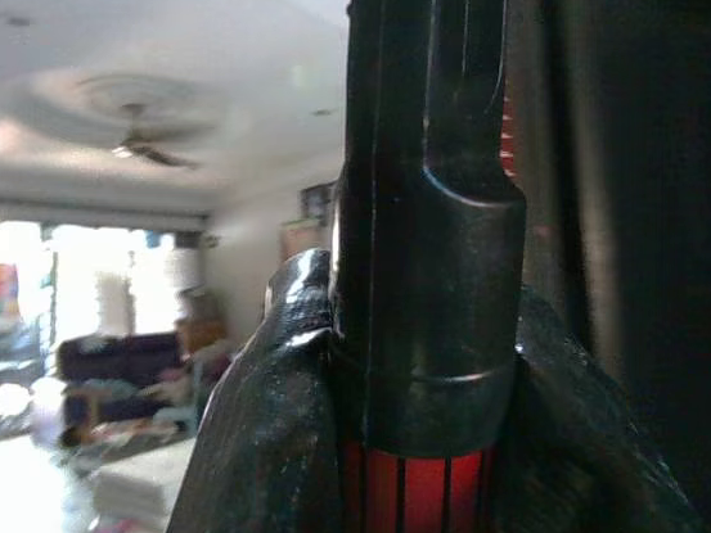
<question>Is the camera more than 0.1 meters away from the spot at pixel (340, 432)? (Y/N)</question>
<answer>N</answer>
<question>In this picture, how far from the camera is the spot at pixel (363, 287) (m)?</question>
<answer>0.061</answer>
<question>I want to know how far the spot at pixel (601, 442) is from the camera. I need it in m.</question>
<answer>0.055</answer>
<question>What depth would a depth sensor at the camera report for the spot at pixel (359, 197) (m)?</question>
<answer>0.060</answer>
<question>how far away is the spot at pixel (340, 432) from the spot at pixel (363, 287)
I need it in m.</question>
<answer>0.019</answer>
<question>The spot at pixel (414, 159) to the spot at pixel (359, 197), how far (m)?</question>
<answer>0.008</answer>
